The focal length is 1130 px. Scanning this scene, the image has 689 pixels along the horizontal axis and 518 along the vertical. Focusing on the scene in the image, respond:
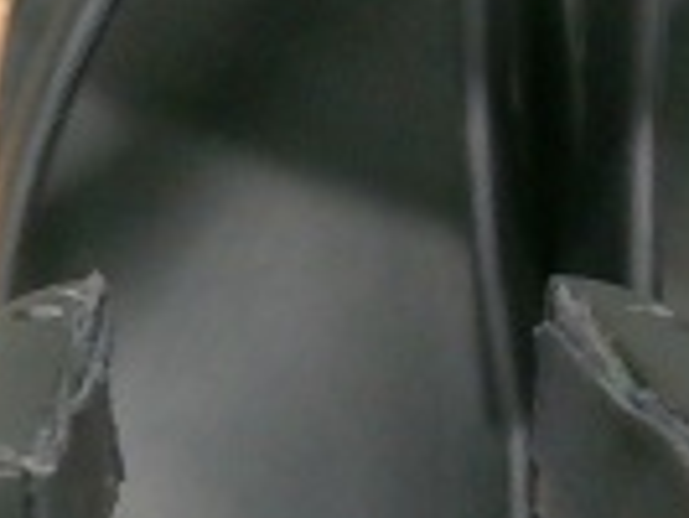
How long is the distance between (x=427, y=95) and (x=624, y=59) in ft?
0.131

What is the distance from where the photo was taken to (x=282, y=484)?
171mm

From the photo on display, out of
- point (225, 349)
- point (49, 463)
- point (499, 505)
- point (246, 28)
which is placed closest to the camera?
point (49, 463)

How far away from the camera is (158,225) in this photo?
20.2 cm

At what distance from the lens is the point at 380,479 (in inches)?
6.60

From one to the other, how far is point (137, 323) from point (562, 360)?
0.111m

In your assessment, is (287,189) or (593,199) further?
(287,189)

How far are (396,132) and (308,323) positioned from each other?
3.8cm

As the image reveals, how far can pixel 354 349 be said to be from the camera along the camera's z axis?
0.591ft

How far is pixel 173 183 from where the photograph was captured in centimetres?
20.6

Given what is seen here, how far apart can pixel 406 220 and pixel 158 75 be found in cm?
6.3

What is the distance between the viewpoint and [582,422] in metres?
0.090

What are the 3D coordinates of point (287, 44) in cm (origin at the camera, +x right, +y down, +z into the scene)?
(-1.1, -4.1, 21.5)

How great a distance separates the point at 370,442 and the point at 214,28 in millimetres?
94

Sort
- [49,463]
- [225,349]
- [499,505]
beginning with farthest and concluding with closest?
[225,349] > [499,505] > [49,463]

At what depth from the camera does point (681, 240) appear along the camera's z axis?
0.572 ft

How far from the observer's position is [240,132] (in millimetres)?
208

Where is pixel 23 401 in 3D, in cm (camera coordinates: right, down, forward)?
(-2.3, 1.0, 7.8)

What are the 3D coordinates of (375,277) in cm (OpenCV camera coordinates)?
(0.5, 0.3, 18.6)

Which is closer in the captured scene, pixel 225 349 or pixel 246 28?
pixel 225 349

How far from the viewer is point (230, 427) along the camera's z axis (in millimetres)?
178

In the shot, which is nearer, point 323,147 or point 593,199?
point 593,199

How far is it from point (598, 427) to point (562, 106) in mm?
104
